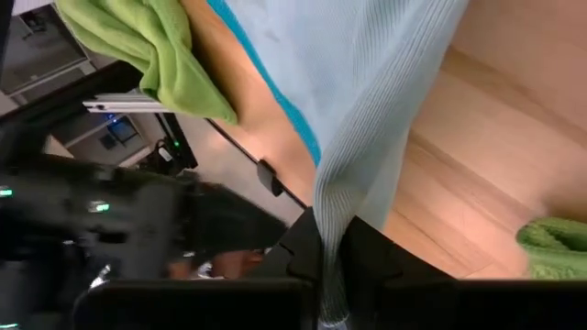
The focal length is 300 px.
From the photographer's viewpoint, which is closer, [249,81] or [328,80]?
[328,80]

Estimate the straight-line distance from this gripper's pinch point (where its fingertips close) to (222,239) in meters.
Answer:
0.107

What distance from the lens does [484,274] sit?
0.581 ft

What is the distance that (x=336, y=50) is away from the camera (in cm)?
14.8

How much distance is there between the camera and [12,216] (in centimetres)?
18.5

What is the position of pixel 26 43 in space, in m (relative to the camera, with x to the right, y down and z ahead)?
(-3.939, -1.821, 4.310)

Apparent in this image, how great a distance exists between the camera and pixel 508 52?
98mm

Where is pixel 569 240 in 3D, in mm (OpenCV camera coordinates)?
(108, 29, 116)

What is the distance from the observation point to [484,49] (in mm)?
103

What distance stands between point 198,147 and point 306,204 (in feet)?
1.056

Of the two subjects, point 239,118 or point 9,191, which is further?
point 239,118

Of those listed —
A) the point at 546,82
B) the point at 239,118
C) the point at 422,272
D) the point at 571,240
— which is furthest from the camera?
the point at 239,118

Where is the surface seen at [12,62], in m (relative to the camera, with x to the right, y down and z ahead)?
(-4.059, -1.510, 4.229)

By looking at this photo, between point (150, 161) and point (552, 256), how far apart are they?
0.649 metres

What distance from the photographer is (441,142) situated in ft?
0.464

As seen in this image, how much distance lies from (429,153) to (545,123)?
5.2cm

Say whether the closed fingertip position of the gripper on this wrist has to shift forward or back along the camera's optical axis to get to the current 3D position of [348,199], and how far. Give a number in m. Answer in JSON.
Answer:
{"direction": "back", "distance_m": 0.019}

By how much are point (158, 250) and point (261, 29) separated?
5.49 inches

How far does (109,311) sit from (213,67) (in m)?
0.277

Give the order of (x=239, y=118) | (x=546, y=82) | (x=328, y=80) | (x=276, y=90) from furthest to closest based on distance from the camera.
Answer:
(x=239, y=118), (x=276, y=90), (x=328, y=80), (x=546, y=82)

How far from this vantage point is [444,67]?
118 millimetres

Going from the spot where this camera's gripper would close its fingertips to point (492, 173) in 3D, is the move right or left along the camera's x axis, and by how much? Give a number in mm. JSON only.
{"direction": "right", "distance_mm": 77}

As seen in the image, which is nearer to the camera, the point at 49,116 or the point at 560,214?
the point at 560,214

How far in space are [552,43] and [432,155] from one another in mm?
70

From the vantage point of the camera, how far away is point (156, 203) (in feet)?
0.496

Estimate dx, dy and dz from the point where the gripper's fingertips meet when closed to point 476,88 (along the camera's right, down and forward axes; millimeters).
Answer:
(59, -49, 4)

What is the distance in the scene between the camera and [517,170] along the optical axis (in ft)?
0.397
